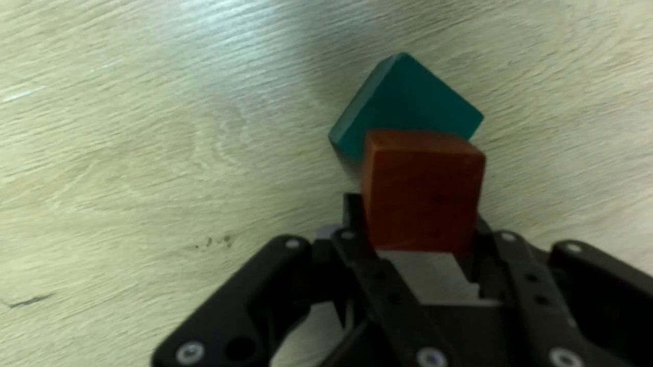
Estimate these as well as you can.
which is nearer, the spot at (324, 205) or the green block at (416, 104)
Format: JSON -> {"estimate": "green block at (416, 104)"}
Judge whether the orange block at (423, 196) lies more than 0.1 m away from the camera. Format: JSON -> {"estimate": true}
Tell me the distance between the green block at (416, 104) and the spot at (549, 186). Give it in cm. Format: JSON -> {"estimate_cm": 13.3}
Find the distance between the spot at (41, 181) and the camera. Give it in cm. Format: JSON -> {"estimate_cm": 21.0}
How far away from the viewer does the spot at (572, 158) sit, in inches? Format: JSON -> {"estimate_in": 9.5}
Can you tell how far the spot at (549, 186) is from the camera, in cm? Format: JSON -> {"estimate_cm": 24.4}
